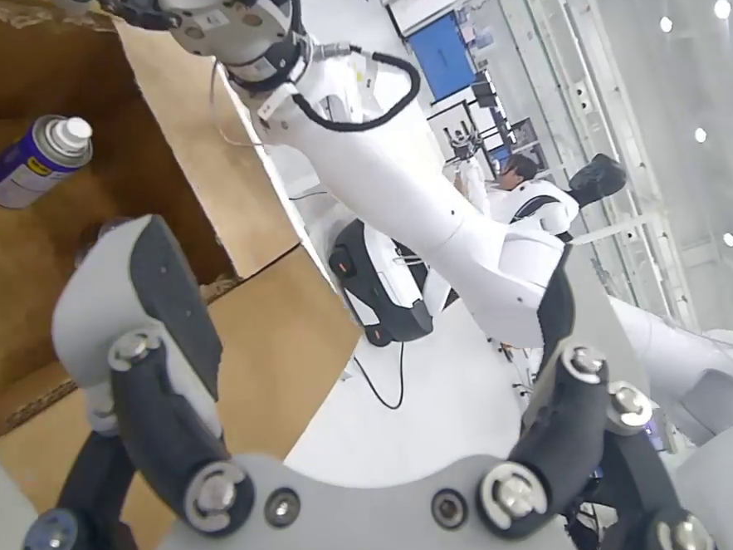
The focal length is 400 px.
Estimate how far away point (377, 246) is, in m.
2.022
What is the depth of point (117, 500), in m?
0.075
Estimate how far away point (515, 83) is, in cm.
653.8
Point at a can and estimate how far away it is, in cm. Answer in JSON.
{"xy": [38, 160], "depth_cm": 28.4}
